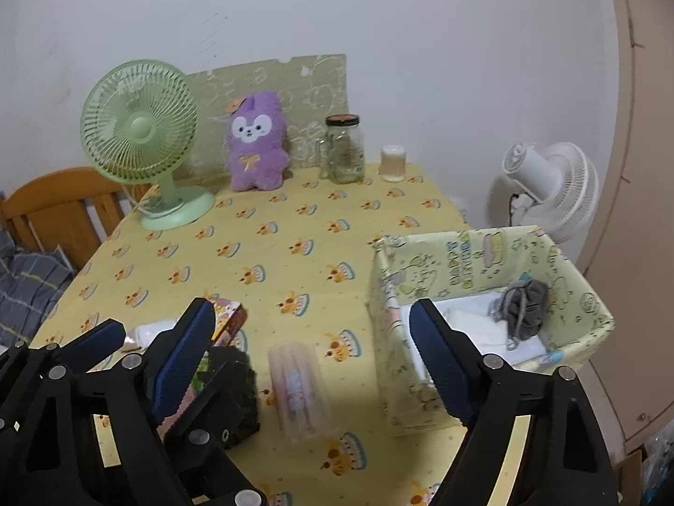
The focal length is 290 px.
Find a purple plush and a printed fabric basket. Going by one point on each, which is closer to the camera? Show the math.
Purple plush: pixel (255, 143), depth ≈ 58.1 cm
Printed fabric basket: pixel (453, 251), depth ≈ 25.6 cm
Compare the depths: 25.6 < 58.1
Closer: printed fabric basket
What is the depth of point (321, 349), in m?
0.275
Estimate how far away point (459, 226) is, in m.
0.436
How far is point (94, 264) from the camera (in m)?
0.426
